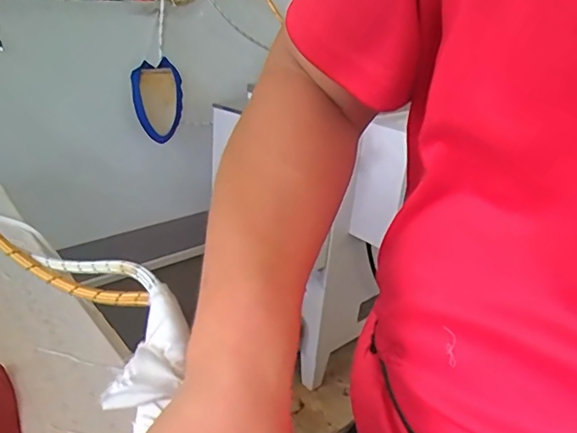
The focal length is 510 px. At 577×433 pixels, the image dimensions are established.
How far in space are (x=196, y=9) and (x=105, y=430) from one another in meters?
1.26

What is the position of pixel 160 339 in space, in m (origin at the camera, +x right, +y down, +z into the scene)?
(-0.088, 0.085, 0.344)

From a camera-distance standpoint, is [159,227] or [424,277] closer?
[424,277]

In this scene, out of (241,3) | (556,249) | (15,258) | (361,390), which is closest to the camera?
(556,249)

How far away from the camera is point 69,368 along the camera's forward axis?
47.7 centimetres

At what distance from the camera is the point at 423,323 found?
28.2 centimetres

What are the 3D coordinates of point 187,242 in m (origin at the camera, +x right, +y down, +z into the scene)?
(-0.343, 0.088, 1.699)

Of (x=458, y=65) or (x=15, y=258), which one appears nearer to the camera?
(x=458, y=65)

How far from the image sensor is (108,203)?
1.41m

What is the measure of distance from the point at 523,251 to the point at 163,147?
132.4 cm

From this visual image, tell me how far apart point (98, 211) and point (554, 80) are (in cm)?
135.7

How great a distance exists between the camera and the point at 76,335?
51.8cm

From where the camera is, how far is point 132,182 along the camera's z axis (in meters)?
1.43

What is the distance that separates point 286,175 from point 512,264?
0.428ft

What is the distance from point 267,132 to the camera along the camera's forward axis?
1.031 feet

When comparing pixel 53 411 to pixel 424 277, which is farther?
pixel 53 411

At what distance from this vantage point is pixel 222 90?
1.59 meters

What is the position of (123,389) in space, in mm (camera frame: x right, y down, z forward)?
(-105, 109, 313)

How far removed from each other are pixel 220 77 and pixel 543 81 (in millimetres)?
1449

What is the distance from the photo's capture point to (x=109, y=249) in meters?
1.49

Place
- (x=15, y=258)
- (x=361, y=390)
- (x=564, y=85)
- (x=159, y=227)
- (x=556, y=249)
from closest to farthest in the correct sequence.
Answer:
(x=564, y=85)
(x=556, y=249)
(x=361, y=390)
(x=15, y=258)
(x=159, y=227)

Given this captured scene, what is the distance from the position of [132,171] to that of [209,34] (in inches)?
18.25

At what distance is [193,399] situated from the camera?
0.24 metres
